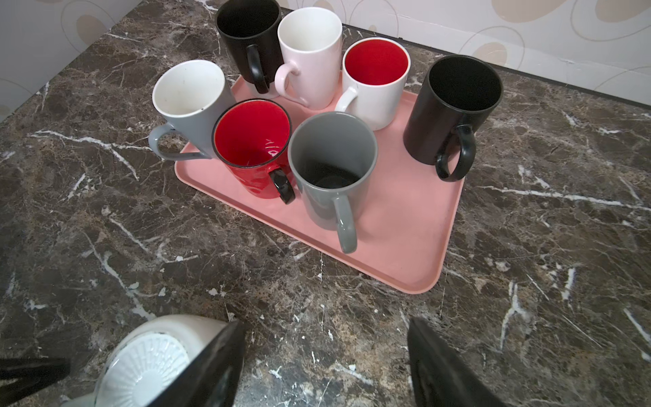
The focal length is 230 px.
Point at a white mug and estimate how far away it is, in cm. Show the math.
Location: (310, 27)
Edges: (282, 56), (341, 59)
Size in the image = sqrt((341 - 282)^2 + (59 - 56)^2) = 59 px
Physical size ≈ 7.4 cm
Distance = focal length * physical size / size in the image = 230 * 7.4 / 59 = 28.8 cm
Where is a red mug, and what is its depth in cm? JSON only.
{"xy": [252, 132], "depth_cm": 29.1}
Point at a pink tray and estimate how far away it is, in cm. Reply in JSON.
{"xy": [403, 225], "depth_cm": 29.0}
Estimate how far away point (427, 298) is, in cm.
26.0
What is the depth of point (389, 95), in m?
0.285
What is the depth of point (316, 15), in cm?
29.7
